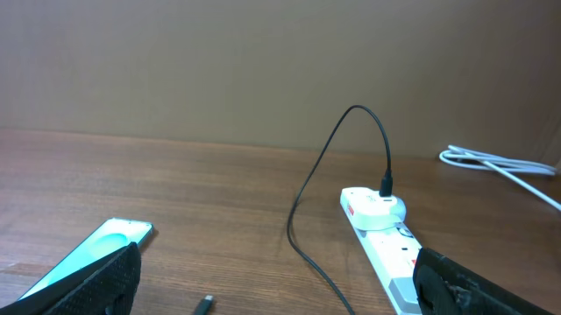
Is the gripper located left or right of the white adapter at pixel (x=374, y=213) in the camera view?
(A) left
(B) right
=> (A)
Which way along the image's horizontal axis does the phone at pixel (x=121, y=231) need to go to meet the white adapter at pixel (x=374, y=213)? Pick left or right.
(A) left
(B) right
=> (B)
